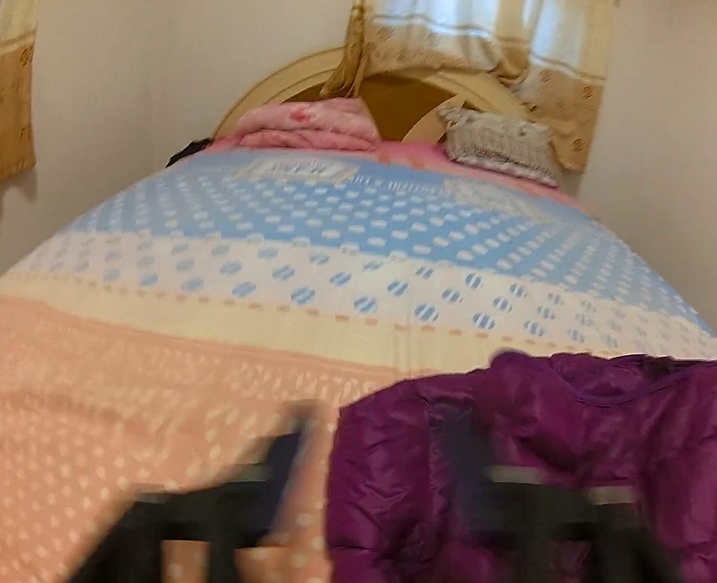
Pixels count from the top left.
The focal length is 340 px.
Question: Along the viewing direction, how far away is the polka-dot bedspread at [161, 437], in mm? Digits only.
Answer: 222

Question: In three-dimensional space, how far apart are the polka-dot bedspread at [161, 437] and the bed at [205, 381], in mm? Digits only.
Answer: 73

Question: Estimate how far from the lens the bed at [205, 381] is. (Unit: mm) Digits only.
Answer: 283

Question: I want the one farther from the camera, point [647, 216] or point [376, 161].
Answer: point [647, 216]

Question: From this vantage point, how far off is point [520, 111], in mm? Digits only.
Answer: 1479

